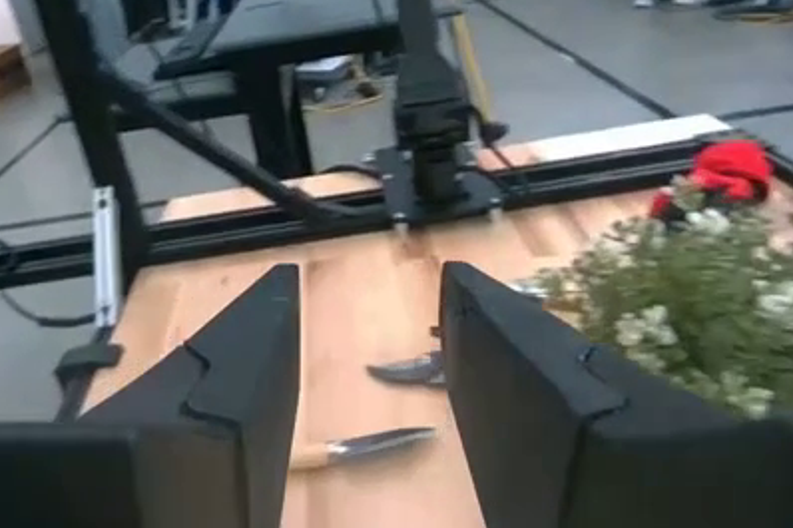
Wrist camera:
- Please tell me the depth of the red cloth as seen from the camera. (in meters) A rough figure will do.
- 0.62m
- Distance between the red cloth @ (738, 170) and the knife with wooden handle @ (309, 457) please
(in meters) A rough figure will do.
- 0.49m
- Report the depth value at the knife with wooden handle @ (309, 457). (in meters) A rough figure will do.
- 0.46m
